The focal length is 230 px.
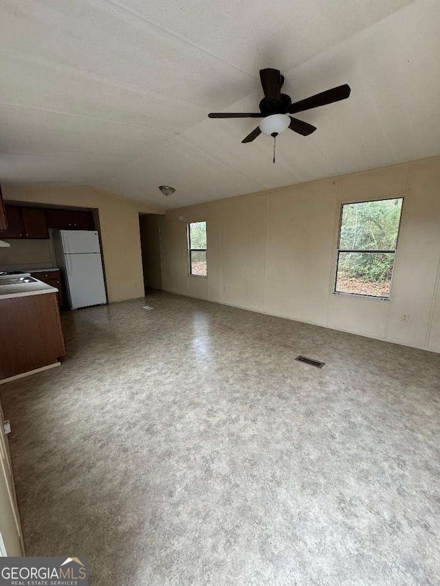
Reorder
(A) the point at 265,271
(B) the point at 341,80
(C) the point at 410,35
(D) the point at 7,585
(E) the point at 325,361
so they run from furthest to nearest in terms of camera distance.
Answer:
1. (A) the point at 265,271
2. (E) the point at 325,361
3. (B) the point at 341,80
4. (C) the point at 410,35
5. (D) the point at 7,585

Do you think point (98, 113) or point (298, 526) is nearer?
point (298, 526)

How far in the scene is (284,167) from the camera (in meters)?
3.51

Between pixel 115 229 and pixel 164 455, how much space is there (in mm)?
5480

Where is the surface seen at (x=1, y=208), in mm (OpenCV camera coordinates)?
(-2450, -946, 2629)

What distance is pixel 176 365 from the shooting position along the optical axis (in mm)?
2916

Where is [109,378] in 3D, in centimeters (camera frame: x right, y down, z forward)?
(-126, 98, 267)

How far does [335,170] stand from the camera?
3.43 m

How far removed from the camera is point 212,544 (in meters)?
1.17

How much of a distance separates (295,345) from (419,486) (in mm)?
2041

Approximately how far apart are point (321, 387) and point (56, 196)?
5920 mm

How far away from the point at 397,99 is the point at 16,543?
3695mm

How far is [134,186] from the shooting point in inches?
196

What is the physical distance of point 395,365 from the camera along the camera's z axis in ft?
9.29

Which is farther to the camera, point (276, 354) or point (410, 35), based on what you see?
point (276, 354)

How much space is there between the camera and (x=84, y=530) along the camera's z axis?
1.23 m

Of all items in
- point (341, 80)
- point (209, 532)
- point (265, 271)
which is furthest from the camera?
point (265, 271)

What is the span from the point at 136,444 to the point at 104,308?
4.37 m

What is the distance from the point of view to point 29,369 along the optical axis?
280 centimetres

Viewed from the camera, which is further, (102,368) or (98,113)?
(102,368)

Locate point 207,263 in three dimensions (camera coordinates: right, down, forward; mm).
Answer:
(-322, -748, 5941)

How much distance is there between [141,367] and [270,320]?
8.45ft

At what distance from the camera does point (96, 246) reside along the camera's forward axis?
554 cm
